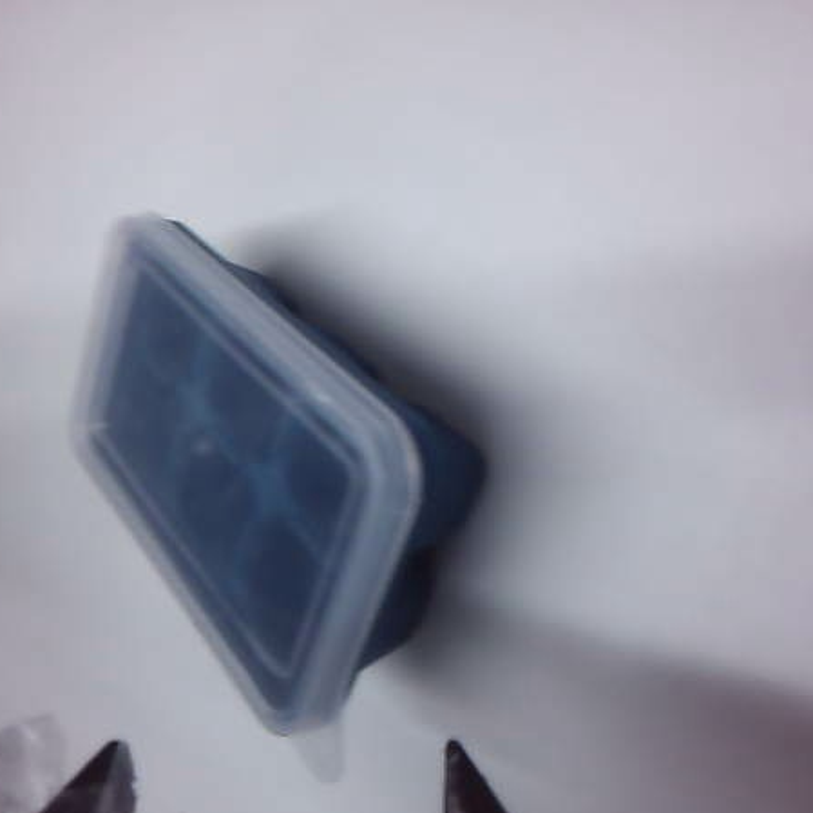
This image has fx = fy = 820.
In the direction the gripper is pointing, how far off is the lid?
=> 0.080m
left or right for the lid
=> Left
